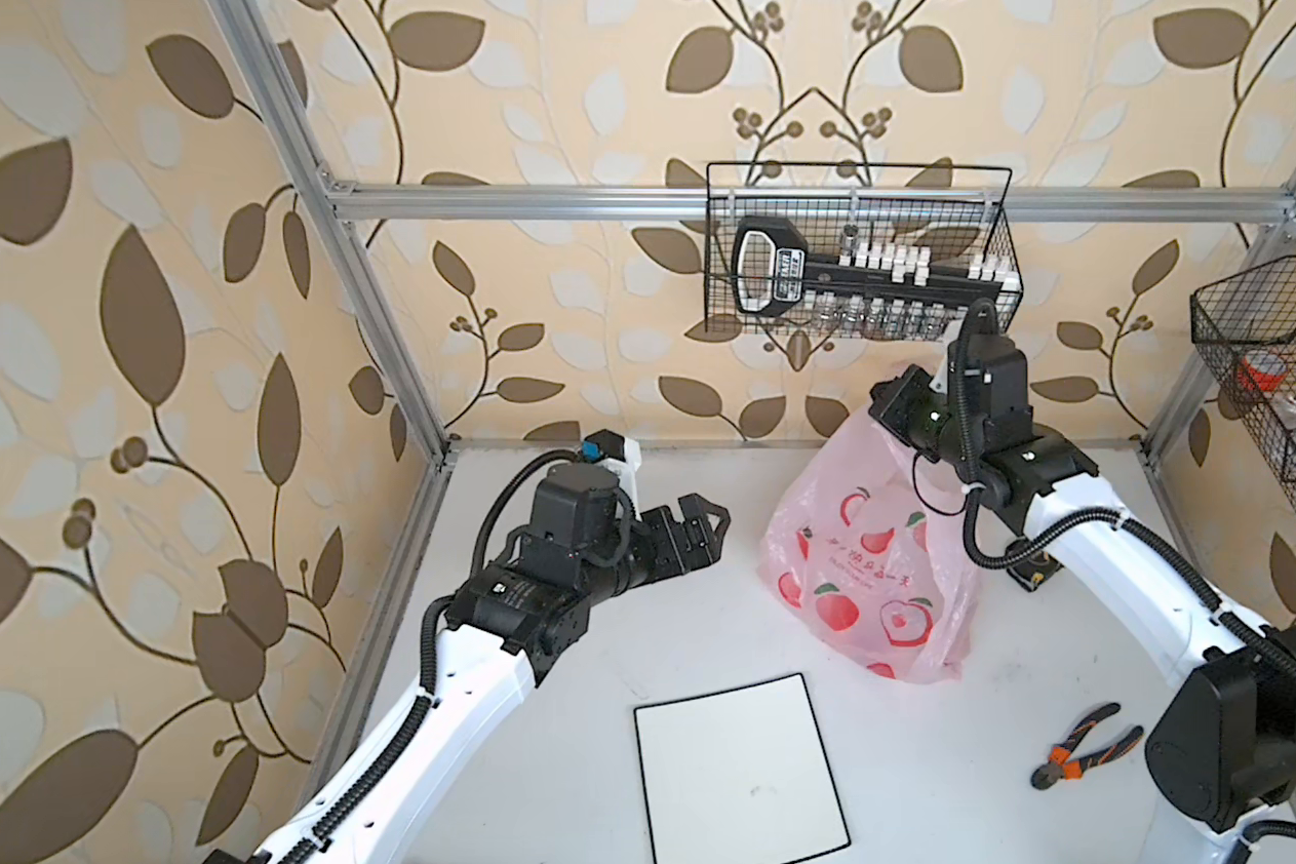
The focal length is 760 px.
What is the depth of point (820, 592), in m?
0.951
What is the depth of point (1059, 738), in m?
0.917
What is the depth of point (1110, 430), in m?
1.239
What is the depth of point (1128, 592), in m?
0.540
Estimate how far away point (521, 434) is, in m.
1.267
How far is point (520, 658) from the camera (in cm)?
51.2
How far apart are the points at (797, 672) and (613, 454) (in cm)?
40.7
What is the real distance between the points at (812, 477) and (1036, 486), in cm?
39.7
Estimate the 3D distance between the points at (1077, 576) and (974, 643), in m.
0.406
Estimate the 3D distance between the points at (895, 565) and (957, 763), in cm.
24.7
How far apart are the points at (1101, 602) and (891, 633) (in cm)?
35.5
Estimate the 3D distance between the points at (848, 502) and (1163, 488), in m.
0.587
